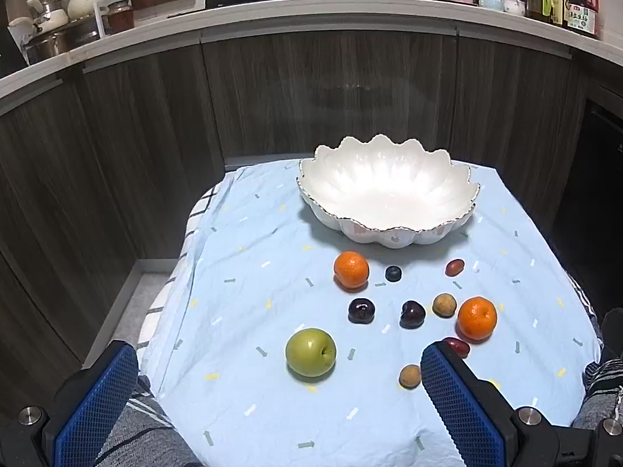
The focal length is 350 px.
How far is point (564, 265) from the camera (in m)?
0.760
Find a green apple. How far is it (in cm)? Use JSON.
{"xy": [309, 348], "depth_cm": 30.9}
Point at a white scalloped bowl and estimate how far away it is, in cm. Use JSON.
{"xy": [381, 192], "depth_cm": 57.4}
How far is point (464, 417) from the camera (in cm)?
7.4
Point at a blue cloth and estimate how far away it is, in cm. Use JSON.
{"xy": [346, 437], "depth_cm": 26.9}
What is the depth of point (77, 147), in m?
0.795
